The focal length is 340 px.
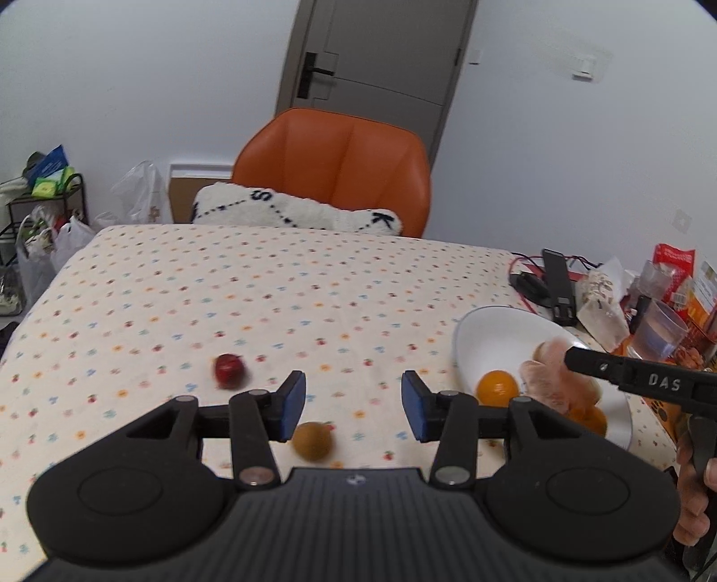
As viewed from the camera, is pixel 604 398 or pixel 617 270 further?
pixel 617 270

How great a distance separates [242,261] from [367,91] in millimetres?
1441

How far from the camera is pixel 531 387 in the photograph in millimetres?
276

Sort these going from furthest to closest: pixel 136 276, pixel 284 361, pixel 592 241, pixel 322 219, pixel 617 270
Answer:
pixel 592 241 → pixel 322 219 → pixel 617 270 → pixel 136 276 → pixel 284 361

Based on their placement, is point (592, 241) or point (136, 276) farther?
point (592, 241)

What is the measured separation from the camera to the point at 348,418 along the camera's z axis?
231 mm

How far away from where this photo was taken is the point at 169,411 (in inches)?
3.39

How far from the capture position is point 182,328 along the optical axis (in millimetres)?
263

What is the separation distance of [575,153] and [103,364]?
4.209 ft

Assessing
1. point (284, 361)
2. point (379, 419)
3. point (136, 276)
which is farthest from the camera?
point (136, 276)

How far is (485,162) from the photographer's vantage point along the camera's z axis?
1.330 m

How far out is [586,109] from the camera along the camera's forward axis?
2.589 feet

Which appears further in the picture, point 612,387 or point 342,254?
point 342,254

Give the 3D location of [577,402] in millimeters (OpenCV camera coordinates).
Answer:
(182, 84, 220)

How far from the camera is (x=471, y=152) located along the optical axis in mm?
1414

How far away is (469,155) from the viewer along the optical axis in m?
1.429

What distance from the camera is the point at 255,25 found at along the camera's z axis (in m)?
1.081

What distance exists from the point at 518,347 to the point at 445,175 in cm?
150.0

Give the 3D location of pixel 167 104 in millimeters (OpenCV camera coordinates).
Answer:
(-886, -917, 1185)

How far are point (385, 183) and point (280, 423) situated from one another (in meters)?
0.725

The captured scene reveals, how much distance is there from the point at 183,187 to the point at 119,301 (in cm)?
137.8

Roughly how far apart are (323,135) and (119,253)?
0.582 metres

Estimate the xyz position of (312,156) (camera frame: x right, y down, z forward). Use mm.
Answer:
(-107, -350, 758)
